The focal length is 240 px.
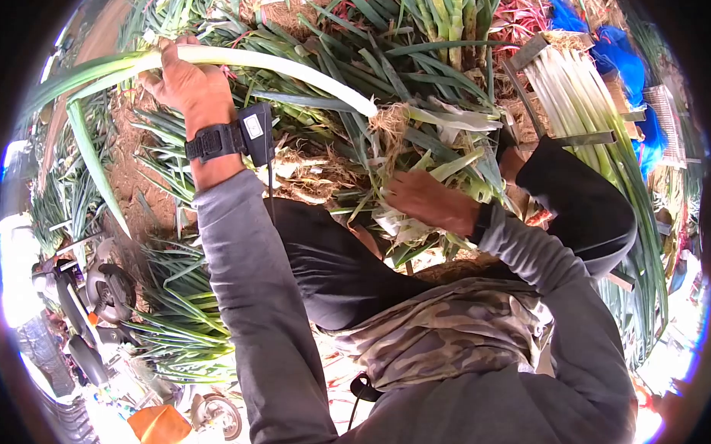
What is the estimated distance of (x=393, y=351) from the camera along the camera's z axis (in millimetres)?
344

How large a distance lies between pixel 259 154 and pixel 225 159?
1.51 inches

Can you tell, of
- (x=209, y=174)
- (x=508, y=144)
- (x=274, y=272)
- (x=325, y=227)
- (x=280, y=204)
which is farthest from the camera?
(x=508, y=144)

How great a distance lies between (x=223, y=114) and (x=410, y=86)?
529 mm

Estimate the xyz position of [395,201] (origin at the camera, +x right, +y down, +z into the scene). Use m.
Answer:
(0.069, -0.035, 0.409)

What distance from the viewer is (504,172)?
58.1cm

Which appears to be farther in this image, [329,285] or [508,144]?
[508,144]

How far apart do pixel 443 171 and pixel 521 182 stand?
0.825ft

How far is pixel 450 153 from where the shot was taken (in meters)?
0.529

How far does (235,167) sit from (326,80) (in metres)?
0.200

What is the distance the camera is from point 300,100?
1.829ft

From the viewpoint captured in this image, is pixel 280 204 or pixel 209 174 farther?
pixel 280 204

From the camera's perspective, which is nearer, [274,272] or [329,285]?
[274,272]

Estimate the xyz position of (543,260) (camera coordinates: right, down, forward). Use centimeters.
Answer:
(27.5, 5.4, 25.9)

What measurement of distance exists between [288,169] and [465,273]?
0.516 m

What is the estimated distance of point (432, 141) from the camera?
536mm

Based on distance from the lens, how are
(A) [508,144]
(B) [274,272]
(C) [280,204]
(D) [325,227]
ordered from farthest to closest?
1. (A) [508,144]
2. (D) [325,227]
3. (C) [280,204]
4. (B) [274,272]

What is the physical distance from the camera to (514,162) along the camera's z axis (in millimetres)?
560

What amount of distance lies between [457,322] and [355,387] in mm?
227

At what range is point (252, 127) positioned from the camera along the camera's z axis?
218 millimetres

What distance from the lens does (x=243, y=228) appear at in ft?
0.782

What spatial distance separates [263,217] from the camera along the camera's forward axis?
265 millimetres

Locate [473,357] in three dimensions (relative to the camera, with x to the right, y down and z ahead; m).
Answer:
(0.177, 0.201, 0.276)
